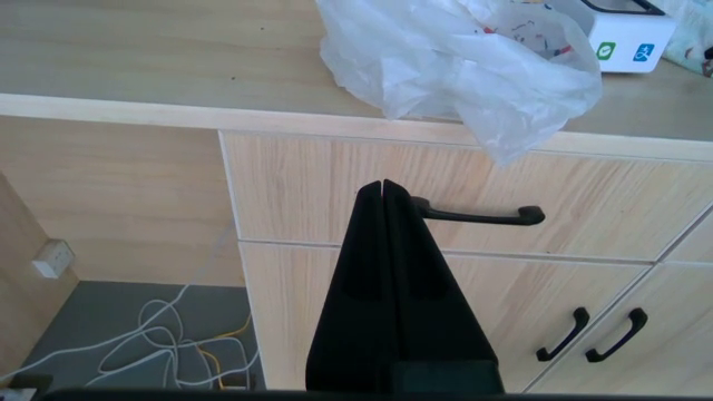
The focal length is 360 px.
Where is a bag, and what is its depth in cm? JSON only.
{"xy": [486, 62], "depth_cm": 19.5}
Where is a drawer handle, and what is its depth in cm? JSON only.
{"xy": [530, 217], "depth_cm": 32.2}
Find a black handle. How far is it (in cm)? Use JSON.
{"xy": [637, 315], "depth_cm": 45.2}
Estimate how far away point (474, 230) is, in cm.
34.4
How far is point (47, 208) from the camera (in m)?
0.918
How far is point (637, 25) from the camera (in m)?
0.347
